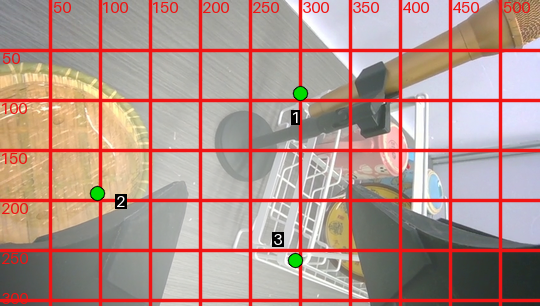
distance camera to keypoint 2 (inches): 11
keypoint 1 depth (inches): 21
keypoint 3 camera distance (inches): 12
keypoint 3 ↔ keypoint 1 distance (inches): 13
